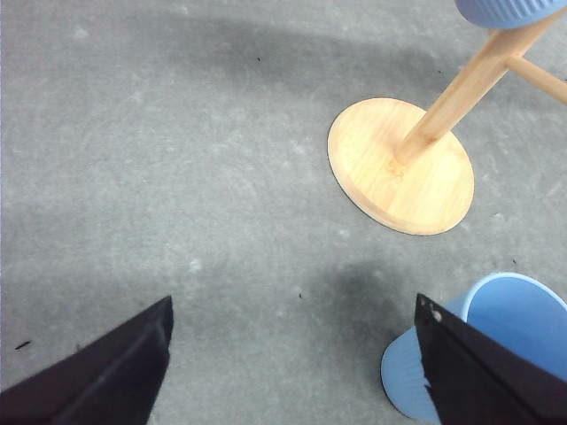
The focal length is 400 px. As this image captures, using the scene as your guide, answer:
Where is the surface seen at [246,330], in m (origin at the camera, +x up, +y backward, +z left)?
(-0.082, -0.277, 0.033)

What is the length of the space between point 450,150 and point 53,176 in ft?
1.156

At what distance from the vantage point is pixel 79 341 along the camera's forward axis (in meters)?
0.245

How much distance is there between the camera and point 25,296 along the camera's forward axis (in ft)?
0.812

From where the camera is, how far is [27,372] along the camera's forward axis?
22.9 centimetres

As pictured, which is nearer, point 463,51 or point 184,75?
point 184,75

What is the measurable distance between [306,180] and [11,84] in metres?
0.244

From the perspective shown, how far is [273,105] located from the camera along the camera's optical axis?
383 millimetres

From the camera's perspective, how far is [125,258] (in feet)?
0.905

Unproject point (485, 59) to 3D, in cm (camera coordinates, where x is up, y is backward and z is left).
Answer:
(10.3, -27.5, -12.9)

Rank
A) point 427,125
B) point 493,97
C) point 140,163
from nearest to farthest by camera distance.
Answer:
point 140,163
point 427,125
point 493,97

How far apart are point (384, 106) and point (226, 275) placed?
24.3cm

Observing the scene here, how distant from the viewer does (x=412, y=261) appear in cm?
34.6

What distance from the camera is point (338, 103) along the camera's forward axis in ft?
1.350

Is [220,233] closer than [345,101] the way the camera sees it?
Yes

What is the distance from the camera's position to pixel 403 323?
1.037 feet

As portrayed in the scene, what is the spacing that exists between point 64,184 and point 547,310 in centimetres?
32.4

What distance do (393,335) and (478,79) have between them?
0.198m

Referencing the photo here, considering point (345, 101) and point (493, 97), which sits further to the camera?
point (493, 97)

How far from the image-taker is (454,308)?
21.8 cm

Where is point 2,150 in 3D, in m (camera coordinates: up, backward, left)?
(0.044, -0.285, 0.207)

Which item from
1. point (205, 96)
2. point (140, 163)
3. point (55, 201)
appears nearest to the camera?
point (55, 201)

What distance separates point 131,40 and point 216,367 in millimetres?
295
